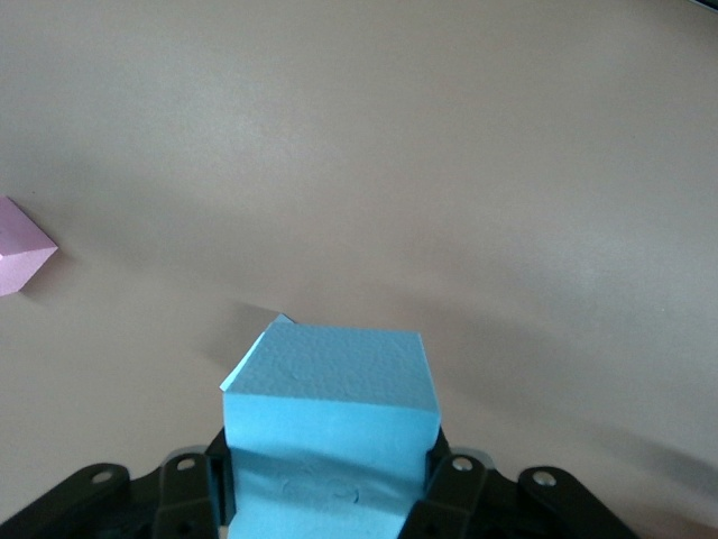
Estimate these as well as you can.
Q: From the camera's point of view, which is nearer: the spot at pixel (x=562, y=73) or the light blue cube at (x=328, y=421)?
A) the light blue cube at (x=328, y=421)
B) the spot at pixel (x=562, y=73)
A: A)
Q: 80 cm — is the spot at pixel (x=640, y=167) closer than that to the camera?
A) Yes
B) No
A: A)
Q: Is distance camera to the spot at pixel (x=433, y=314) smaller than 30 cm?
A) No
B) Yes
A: A)
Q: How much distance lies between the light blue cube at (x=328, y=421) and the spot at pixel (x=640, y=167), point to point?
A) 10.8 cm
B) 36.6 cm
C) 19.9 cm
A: B)
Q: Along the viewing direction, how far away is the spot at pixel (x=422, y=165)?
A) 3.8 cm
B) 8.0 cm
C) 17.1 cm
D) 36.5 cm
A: D)
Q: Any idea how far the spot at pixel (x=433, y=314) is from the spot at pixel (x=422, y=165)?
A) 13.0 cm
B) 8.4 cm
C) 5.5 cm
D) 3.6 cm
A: A)
